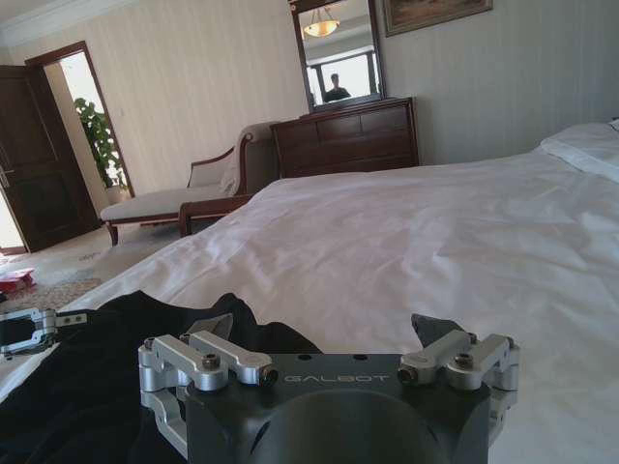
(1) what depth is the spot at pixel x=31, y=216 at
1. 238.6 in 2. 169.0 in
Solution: 2
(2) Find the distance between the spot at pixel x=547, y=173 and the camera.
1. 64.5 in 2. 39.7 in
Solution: 2
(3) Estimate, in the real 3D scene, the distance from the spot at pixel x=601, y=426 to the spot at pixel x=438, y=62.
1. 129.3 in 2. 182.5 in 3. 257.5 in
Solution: 1
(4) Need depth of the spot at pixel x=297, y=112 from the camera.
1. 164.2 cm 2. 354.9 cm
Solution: 2
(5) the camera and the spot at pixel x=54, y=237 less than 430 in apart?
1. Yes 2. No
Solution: 1
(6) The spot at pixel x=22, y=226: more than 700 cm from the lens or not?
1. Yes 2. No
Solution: 2
